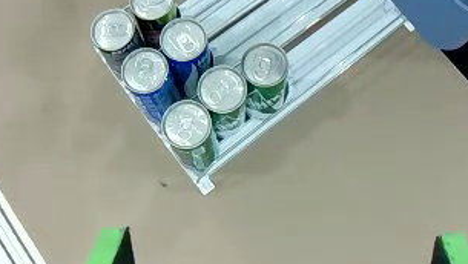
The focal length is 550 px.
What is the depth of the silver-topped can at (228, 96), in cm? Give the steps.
Actual span: about 4.5 cm
Endpoints: (207, 107), (245, 89)
Apparent span = sqrt((245 - 207)^2 + (107 - 89)^2) = 42 px
Distance = focal length * actual span / apparent span = 550 * 4.5 / 42 = 58.9 cm
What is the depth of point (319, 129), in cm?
71.1
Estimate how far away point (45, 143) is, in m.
0.695
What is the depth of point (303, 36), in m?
0.748
